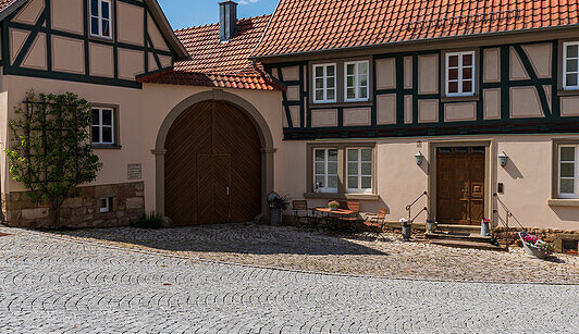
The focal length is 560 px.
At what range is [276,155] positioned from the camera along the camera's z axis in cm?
1639

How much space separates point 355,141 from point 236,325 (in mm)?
9399

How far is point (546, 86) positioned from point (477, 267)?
4.70 m

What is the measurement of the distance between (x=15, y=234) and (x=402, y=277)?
7.42 m

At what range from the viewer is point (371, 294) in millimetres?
8972

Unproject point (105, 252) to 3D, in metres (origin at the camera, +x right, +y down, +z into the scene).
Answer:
(-3.31, 1.52, 10.15)

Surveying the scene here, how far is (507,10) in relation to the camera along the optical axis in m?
13.6

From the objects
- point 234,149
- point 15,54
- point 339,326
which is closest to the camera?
point 339,326

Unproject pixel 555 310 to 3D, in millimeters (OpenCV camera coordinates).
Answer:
(4050, 2160, 8915)

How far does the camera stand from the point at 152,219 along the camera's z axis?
1421cm

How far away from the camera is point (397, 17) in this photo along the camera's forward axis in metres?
14.9

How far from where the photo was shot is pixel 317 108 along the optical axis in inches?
621

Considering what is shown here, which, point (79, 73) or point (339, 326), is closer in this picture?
point (339, 326)

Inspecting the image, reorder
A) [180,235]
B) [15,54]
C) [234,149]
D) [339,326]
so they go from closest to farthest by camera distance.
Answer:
[339,326], [15,54], [180,235], [234,149]

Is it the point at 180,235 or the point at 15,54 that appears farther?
the point at 180,235

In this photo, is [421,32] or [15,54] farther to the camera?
[421,32]

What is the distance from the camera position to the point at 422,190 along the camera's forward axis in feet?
48.5

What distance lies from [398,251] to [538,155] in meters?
4.07

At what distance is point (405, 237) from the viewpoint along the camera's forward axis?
14.7 m

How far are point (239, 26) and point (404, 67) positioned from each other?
7225mm

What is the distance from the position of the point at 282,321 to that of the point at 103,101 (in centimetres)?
822

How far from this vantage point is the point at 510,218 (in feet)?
45.6

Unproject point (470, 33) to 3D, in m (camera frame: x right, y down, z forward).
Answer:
(4.40, -3.27, 13.51)
